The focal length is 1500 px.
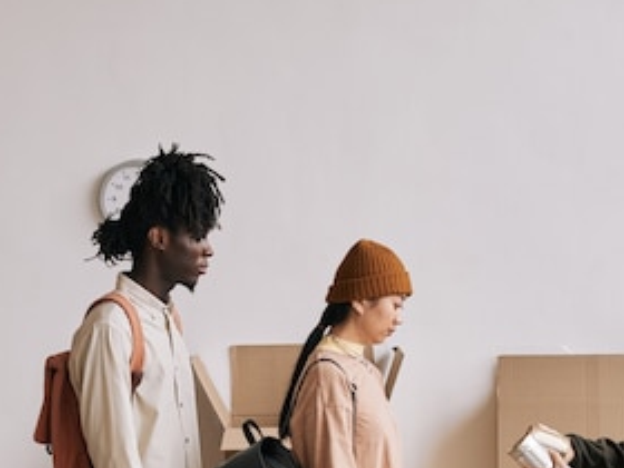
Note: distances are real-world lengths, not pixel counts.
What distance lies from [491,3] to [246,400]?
1.52m

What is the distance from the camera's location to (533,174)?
493 cm

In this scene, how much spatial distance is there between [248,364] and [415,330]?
1.85 feet

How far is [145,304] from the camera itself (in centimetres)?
322

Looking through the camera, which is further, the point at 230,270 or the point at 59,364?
the point at 230,270

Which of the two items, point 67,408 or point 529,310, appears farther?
point 529,310

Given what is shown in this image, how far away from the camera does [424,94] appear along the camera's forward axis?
16.3ft

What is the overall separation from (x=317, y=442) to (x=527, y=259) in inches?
79.4

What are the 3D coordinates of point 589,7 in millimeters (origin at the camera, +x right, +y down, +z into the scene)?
(897, -732, 4951)

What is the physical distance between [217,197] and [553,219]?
189 centimetres

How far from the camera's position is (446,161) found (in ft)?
16.2

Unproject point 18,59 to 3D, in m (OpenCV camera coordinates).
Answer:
(-0.98, -0.59, 5.00)

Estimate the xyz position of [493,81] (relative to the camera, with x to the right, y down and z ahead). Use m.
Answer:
(0.59, -0.50, 4.95)

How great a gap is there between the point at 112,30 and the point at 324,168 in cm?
84

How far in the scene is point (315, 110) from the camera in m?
4.96

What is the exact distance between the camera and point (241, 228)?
4941 millimetres

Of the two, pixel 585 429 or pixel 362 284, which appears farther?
pixel 585 429

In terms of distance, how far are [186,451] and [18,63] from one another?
2.14 m

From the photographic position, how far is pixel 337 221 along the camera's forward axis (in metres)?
4.95

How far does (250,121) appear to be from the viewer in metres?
4.96

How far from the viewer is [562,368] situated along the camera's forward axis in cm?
472
